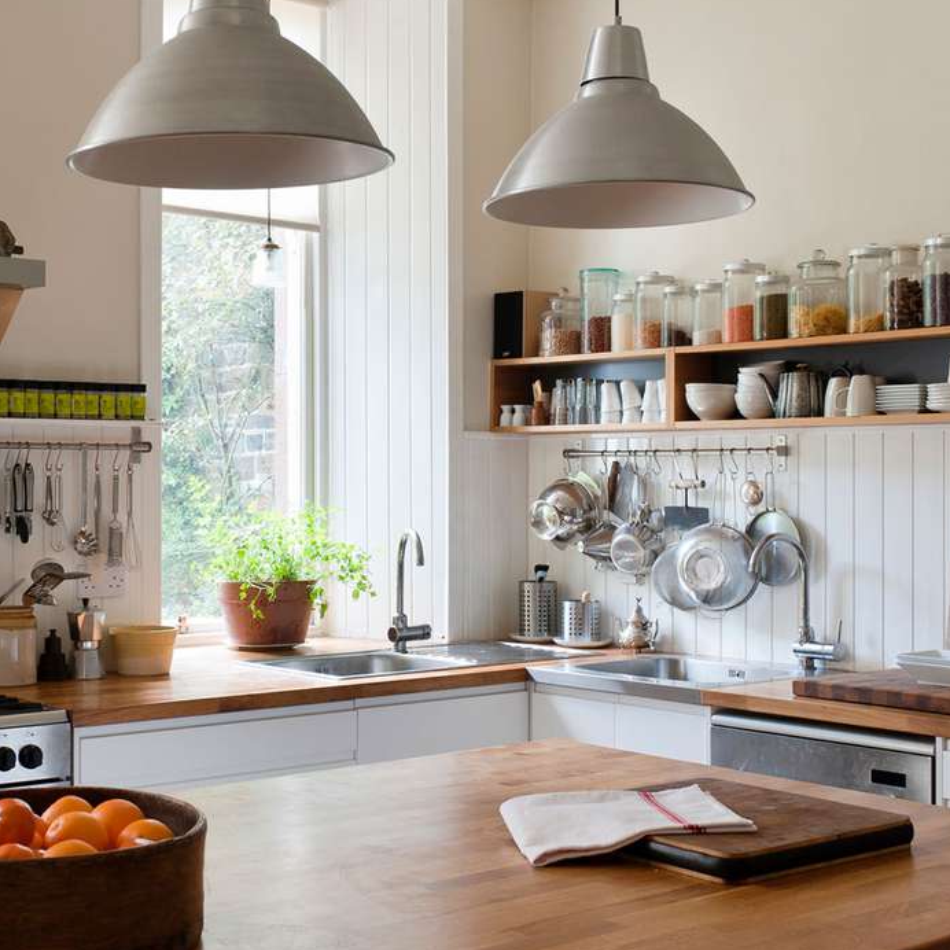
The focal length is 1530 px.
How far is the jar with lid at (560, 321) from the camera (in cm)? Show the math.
Edges: (561, 293), (559, 356)
Real size ≈ 20.8 cm
Size in pixels = √((561 - 559)² + (356 - 293)²) = 63 px
Distance from the camera = focal length · real size / size in pixels = 1530 · 20.8 / 63 = 505.1 cm
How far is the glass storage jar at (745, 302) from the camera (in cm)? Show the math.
Edges: (744, 261), (737, 343)
Real size ≈ 24.0 cm
Size in pixels = √((744 - 737)² + (343 - 261)²) = 82 px
Distance from the camera = focal length · real size / size in pixels = 1530 · 24.0 / 82 = 447.8 cm
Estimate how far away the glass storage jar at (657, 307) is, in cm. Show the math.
Edges: (657, 272), (647, 349)
Real size ≈ 24.0 cm
Size in pixels = √((657 - 647)² + (349 - 272)²) = 78 px
Distance from the camera = focal length · real size / size in pixels = 1530 · 24.0 / 78 = 470.8 cm
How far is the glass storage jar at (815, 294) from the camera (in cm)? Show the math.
Edges: (819, 251), (822, 336)
Real size ≈ 24.0 cm
Size in pixels = √((822 - 819)² + (336 - 251)²) = 85 px
Distance from the camera = focal length · real size / size in pixels = 1530 · 24.0 / 85 = 432.0 cm
